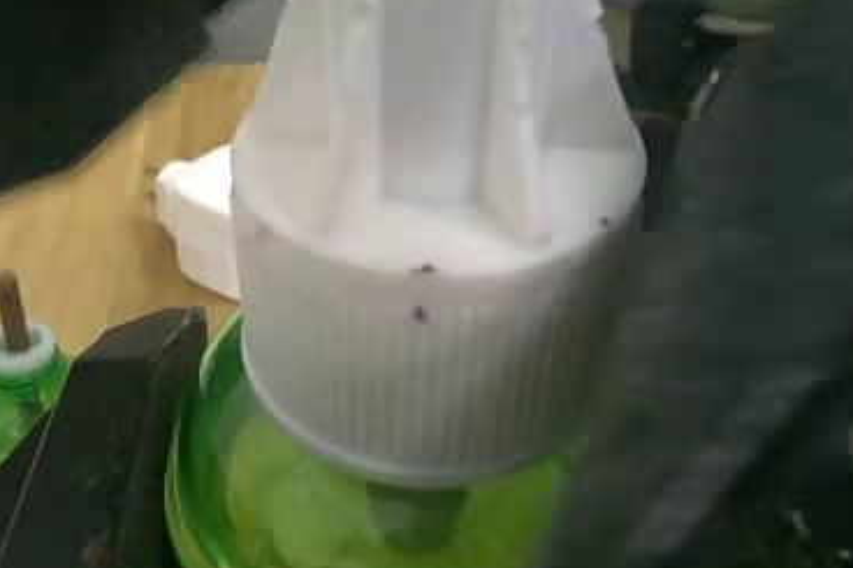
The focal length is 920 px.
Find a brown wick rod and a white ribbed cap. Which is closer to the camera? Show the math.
Brown wick rod: pixel (8, 290), depth ~ 26.0 cm
White ribbed cap: pixel (439, 154), depth ~ 5.5 cm
Compare the depths: 5.5 < 26.0
Answer: white ribbed cap
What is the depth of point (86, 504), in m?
0.06
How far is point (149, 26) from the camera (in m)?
0.09
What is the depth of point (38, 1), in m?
0.08
